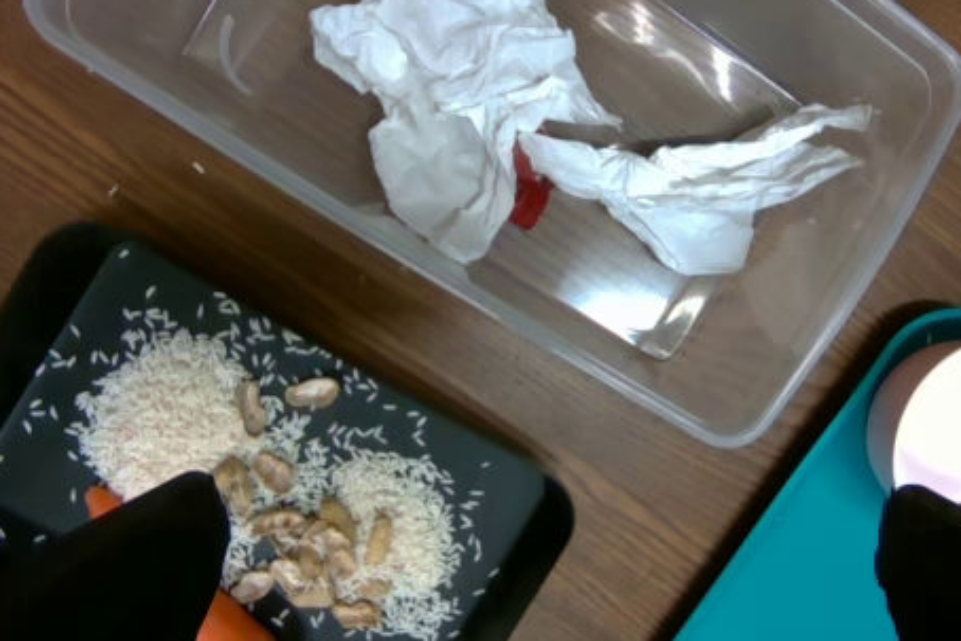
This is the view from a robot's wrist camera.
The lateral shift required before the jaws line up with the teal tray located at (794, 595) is 134 mm right.
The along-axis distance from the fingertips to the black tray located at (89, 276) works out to 221 mm.
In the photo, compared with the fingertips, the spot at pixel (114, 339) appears higher.
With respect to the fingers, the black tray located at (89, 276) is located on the left.
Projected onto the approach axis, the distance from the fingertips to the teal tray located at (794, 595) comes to 195 mm.
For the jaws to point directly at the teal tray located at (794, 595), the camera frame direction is down.
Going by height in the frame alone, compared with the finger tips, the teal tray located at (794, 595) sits lower.
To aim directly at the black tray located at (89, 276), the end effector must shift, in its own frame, down.
